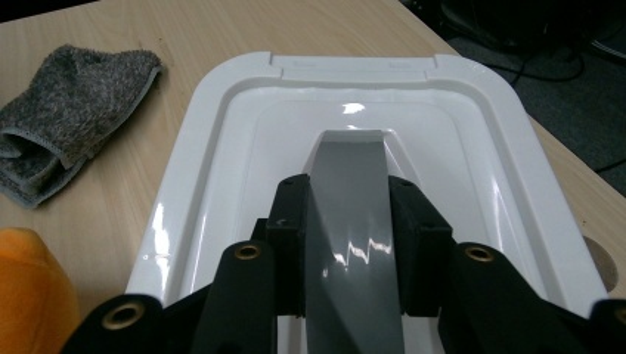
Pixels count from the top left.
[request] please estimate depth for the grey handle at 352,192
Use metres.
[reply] about 0.088 m
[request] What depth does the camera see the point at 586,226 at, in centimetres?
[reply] about 27.4 cm
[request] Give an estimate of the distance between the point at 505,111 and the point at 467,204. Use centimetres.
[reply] about 5.7 cm
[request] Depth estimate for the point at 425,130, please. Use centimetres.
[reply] about 16.0 cm
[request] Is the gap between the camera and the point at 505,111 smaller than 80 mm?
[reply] nope
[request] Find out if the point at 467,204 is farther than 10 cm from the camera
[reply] yep
